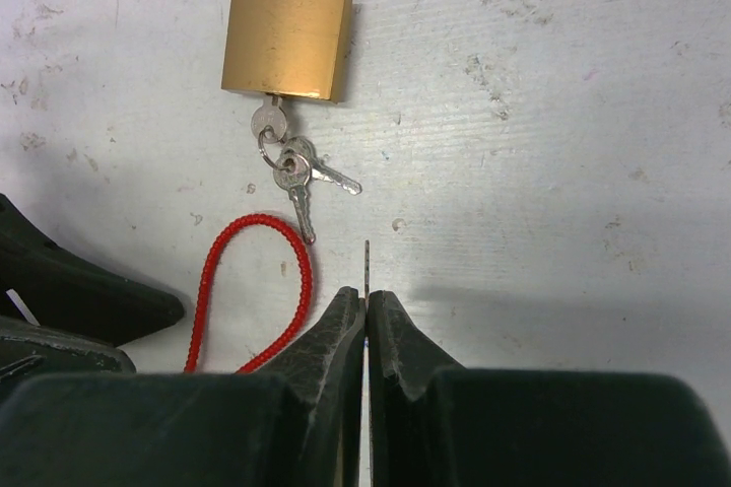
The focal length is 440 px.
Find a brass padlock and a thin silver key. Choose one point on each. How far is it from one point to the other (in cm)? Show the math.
Brass padlock: pixel (286, 46), depth ≈ 18.8 cm
Thin silver key: pixel (268, 117), depth ≈ 20.1 cm
Gap across the image ≈ 2.9 cm
Depth gap = 20.1 − 18.8 = 1.3 cm
Distance = √(gap across the image² + depth gap²) = √(2.9² + 1.3²) = 3.2 cm
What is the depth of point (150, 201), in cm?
24.1
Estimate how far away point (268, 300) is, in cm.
22.4
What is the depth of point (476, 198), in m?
0.185
